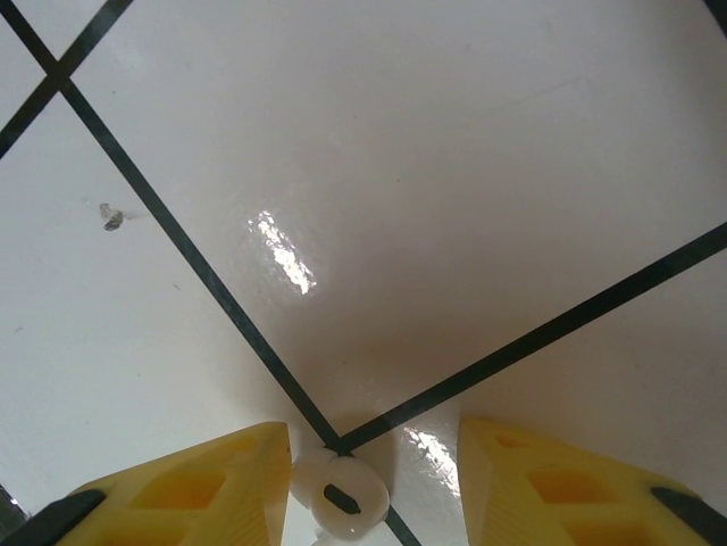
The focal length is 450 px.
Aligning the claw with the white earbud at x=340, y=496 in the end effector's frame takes 0.7 centimetres to the left and 1.0 centimetres down.
